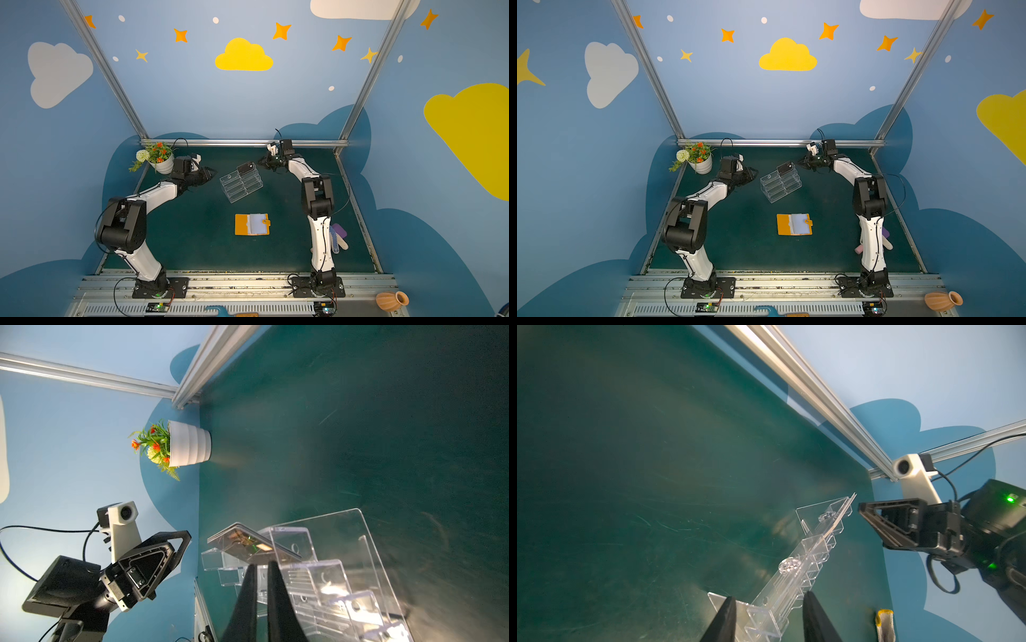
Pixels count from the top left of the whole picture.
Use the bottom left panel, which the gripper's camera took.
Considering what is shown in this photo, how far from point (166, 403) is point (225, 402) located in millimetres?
328

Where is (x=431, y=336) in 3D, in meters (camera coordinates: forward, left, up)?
(0.119, -0.117, 0.083)

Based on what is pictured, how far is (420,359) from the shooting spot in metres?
0.124

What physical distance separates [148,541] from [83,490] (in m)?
0.513

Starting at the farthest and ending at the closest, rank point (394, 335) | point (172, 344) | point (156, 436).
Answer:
point (156, 436), point (172, 344), point (394, 335)

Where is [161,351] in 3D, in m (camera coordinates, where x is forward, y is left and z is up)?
(0.420, 0.224, 0.262)

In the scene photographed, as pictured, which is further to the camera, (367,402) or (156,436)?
(156,436)

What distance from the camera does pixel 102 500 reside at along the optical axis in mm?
602

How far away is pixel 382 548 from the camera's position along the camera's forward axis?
146 millimetres

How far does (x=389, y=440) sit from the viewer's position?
14.1 cm

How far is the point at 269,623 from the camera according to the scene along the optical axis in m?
0.070

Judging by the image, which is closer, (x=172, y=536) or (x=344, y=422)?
(x=344, y=422)

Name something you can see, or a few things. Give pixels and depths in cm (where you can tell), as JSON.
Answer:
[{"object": "white flower pot", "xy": [190, 444], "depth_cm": 51.0}, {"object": "clear acrylic stand", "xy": [330, 572]}]

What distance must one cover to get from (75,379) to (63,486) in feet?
1.002

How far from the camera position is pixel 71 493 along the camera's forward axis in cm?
56.2

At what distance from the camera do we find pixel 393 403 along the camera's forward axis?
138 millimetres

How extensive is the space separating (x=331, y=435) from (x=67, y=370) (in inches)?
28.64

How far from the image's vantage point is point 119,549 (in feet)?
0.847
